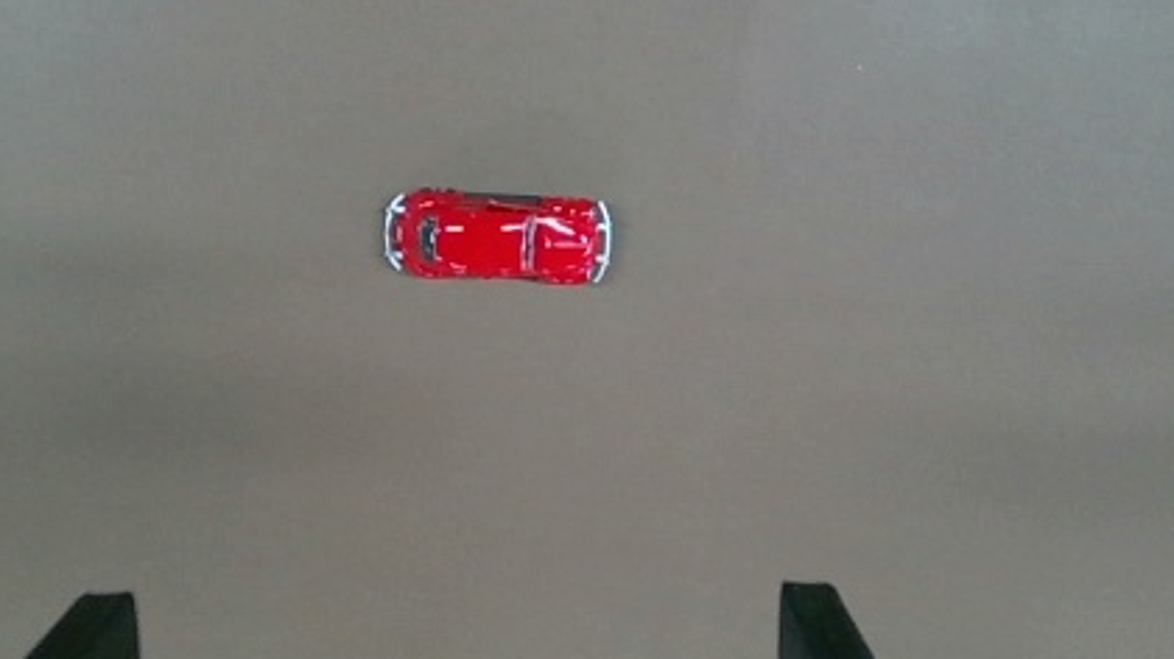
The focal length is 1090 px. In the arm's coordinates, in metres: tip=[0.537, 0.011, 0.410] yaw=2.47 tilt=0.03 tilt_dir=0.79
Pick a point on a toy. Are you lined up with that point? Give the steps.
Toy: pixel (501, 233)
Where the gripper would land: (517, 228)
Gap right in the picture ~ -0.008 m
Gap up in the picture ~ -0.003 m
Picture right, in the arm's axes = (cos(yaw), sin(yaw)) = (cos(2.47), sin(2.47)) = (-0.783, 0.622)
Picture up, in the arm's axes = (-sin(yaw), cos(yaw)) = (-0.622, -0.783)
Move = gap right * picture right + gap up * picture up = -0.008 * (-0.783, 0.622) + (-0.003) * (-0.622, -0.783) = (0.008, -0.003) m
New position = tip + move = (0.537, 0.011) + (0.008, -0.003) = (0.545, 0.008) m
Distance to move = sqrt(0.008**2 + (-0.003)**2) = 0.009 m
Lined up (within 0.02 m)? 0.009 < 0.02, so yes
